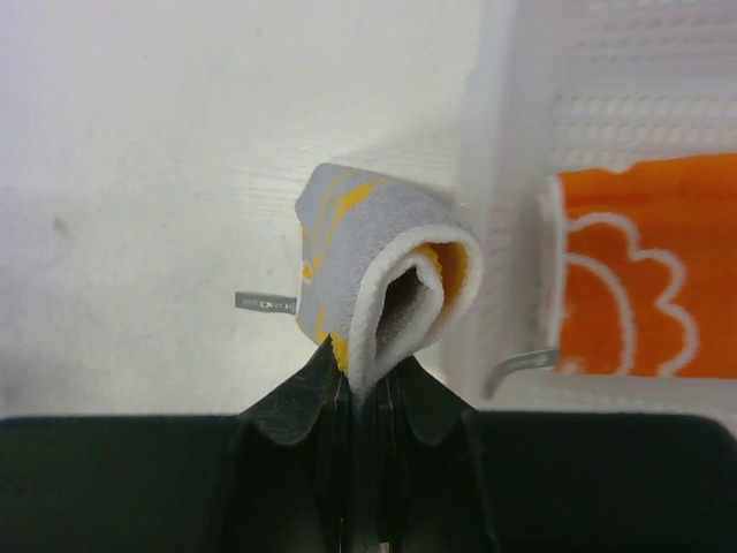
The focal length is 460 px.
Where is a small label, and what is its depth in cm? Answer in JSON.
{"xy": [247, 300], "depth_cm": 35.7}
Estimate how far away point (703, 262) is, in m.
0.251
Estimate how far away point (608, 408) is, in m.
0.299
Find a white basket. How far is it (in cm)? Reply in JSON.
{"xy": [582, 83], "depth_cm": 27.8}
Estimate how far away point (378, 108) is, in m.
0.313
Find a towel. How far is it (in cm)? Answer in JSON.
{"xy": [640, 239], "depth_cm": 25.5}
